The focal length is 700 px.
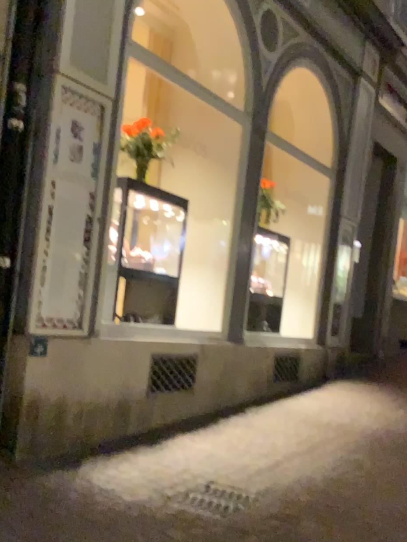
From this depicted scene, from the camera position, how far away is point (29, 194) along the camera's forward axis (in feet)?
14.1

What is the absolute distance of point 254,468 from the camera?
4390mm

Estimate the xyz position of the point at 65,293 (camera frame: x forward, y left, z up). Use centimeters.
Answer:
(461, 90, -15)

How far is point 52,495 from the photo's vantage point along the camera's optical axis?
3.47 metres

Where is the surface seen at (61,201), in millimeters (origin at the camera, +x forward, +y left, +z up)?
(4562, 910, 447)

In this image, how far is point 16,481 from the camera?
361 centimetres

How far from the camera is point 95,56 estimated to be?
4.57 meters

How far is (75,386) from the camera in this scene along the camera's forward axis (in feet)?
15.3

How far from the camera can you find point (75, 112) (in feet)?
15.0

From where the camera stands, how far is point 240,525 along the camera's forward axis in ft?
11.0

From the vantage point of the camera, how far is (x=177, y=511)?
347cm

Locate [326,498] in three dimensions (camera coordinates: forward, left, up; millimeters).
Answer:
(3885, -698, -1290)
